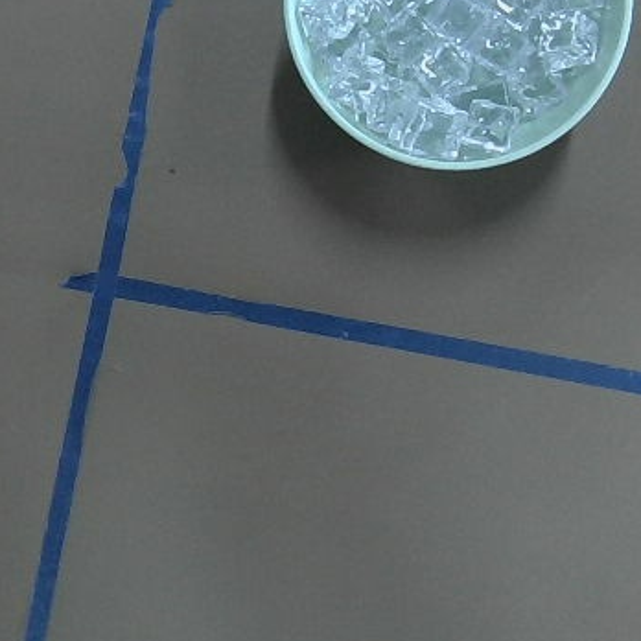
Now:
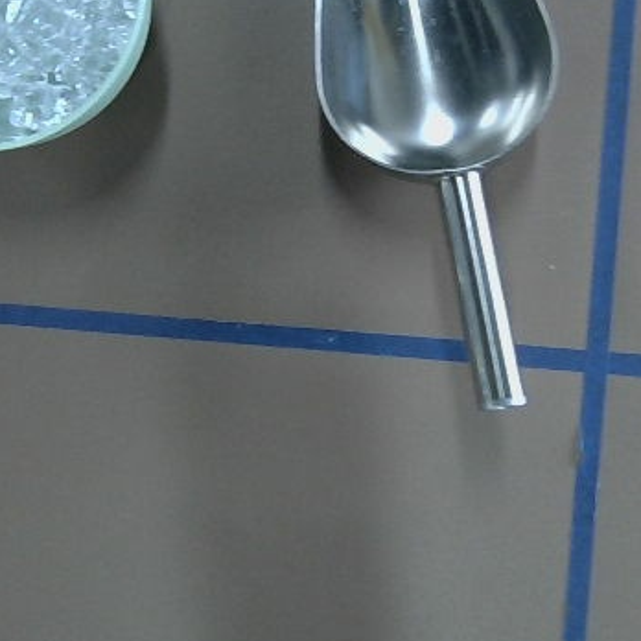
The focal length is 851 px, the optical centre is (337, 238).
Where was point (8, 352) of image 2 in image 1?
[375, 376]
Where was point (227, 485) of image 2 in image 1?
[602, 539]
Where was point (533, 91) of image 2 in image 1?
out of view
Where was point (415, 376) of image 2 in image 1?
out of view
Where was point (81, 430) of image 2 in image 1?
[449, 465]
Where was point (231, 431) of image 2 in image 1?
[611, 484]
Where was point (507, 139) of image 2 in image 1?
out of view
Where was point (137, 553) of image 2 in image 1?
[498, 602]
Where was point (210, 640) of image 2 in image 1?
out of view
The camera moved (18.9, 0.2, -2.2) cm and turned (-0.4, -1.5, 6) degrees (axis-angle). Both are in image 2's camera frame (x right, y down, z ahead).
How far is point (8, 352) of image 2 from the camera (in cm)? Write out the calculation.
Same point in image 1: (375, 376)
Lens distortion: small
Corrected for the turn = (375, 376) rotated by (0.4, 1.5, -6) degrees = (411, 364)
Shift in x = 411 − 8 = 403 px
Pixels from centre = 411 − 337 = 74 px
Depth = (focal length × move right − pixels from centre × move ahead) ÷ shift = (851 × 18.9 − 74 × (-2.2)) ÷ 403 = (16083.9 − (-162.8)) ÷ 403 = 16246.7 ÷ 403 = 40.3 cm
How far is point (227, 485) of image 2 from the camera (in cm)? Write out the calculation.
Same point in image 1: (602, 539)
Lens distortion: small
Corrected for the turn = (602, 539) rotated by (0.4, 1.5, -6) degrees = (656, 504)
Shift in x = 656 − 227 = 429 px
Pixels from centre = 656 − 337 = 319 px
Depth = (focal length × move right − pixels from centre × move ahead) ÷ shift = (851 × 18.9 − 319 × (-2.2)) ÷ 429 = (16083.9 − (-701.8)) ÷ 429 = 16785.7 ÷ 429 = 39.1 cm
